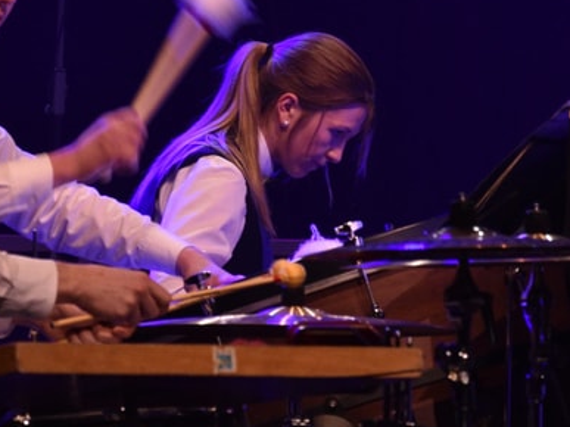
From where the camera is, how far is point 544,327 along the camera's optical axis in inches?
289

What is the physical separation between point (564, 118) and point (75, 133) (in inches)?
200

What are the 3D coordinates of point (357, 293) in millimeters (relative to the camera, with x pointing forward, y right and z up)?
(7974, 175, -194)

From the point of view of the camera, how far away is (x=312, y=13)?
43.5ft

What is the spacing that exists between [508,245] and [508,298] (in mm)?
936

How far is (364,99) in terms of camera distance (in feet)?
32.2

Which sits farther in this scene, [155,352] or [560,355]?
[560,355]

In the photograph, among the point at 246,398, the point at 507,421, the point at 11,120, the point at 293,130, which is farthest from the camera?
the point at 11,120

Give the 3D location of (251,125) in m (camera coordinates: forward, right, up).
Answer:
(9.67, -0.10, 0.26)

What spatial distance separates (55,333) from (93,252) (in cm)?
201

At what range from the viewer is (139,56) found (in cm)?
1299

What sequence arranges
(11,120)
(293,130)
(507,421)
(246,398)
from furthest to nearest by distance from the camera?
(11,120), (293,130), (507,421), (246,398)

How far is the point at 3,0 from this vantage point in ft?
26.8

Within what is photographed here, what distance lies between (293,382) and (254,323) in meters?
0.98

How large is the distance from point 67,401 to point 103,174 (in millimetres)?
422

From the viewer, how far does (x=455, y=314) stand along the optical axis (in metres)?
6.80

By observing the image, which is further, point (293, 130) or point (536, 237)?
point (293, 130)

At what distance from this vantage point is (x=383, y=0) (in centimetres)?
1338

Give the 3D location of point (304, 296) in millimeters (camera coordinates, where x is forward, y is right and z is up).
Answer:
(7138, 41, -180)

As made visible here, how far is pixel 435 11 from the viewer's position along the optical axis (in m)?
13.5

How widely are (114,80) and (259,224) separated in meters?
3.45

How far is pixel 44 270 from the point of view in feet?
16.9
